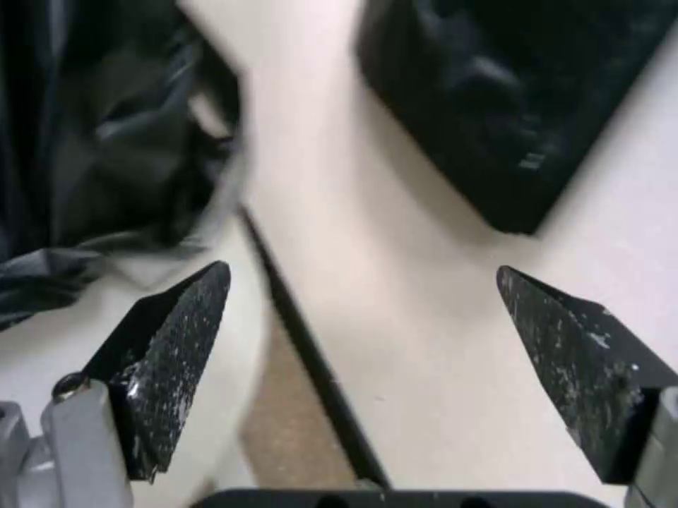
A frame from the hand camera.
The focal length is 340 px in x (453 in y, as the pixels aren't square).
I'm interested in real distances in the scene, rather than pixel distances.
Point (505, 148) and point (536, 39) sit about 7 centimetres from each other.
The distance from the camera to point (376, 193) is 50 centimetres.
Looking through the camera, point (536, 39) is about 28 centimetres away.
Point (614, 169) is at a depth of 29 centimetres.
Point (340, 432) sits 60 centimetres from the camera.
The distance separating point (328, 425) and point (340, 432) is roughly 2 centimetres.
Measured from the camera, point (328, 425) is 61 centimetres away.
